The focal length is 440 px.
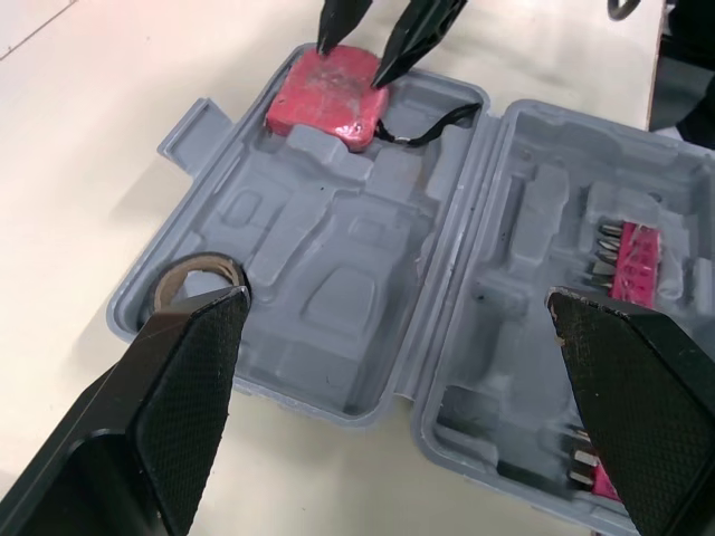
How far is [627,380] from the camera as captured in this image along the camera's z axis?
0.072 metres

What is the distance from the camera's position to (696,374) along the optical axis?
2.40 inches

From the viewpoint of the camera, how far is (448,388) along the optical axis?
0.177 m

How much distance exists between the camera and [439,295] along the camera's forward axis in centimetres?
18.7

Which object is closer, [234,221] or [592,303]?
[592,303]

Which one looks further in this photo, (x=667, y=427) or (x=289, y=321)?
(x=289, y=321)

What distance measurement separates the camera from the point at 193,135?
21.6cm

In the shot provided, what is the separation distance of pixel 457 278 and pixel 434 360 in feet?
0.128

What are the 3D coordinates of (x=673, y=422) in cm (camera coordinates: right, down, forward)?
(4.5, 2.2, 6.2)

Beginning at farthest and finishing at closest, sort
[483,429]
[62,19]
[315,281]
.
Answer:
[62,19], [315,281], [483,429]

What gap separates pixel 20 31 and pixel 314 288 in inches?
12.45

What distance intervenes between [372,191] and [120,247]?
0.132m

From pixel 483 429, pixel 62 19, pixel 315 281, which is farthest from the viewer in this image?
pixel 62 19

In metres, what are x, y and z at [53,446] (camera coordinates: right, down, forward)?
(-0.039, 0.023, 0.055)

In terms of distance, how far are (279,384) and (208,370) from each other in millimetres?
106

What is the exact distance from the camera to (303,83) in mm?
244

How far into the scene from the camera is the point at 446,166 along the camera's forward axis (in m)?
0.224

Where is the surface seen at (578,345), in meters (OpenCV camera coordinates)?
(0.045, 0.016, 0.089)

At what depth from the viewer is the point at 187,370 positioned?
0.068m

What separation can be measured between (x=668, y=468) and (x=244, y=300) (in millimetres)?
82

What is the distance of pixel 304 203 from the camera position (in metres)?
0.220

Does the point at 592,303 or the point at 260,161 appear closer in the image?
the point at 592,303

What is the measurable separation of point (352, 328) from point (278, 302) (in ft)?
0.116
